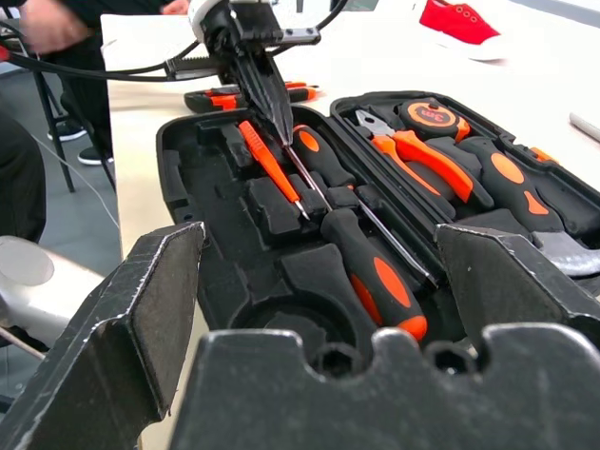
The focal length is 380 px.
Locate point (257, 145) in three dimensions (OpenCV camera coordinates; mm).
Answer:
(-32, -60, 278)

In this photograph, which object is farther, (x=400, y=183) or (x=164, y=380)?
(x=400, y=183)

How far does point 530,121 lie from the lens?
441 millimetres

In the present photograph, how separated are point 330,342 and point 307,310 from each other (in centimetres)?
2.0

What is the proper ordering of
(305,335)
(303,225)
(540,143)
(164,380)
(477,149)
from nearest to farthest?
1. (164,380)
2. (305,335)
3. (303,225)
4. (477,149)
5. (540,143)

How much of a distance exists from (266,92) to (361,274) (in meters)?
0.17

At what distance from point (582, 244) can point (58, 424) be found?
0.30 metres

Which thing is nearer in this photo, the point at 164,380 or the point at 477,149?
the point at 164,380

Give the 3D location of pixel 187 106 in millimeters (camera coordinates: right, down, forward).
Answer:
(-109, -116, 362)

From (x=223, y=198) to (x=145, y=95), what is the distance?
0.682ft

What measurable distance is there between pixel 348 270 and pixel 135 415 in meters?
0.15

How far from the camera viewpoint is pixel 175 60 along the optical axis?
0.32m

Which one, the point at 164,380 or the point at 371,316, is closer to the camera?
the point at 164,380

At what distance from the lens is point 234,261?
218mm

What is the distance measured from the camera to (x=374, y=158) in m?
0.28

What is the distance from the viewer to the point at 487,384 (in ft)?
0.15

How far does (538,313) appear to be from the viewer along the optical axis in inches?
2.45

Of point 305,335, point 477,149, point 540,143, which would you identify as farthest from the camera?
point 540,143

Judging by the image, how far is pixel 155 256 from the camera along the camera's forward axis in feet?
0.23

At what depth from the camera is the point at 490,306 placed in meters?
0.08

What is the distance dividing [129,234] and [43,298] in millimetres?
185

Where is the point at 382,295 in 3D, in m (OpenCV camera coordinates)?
(0.042, 0.036, 0.192)

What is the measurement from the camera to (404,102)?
371mm
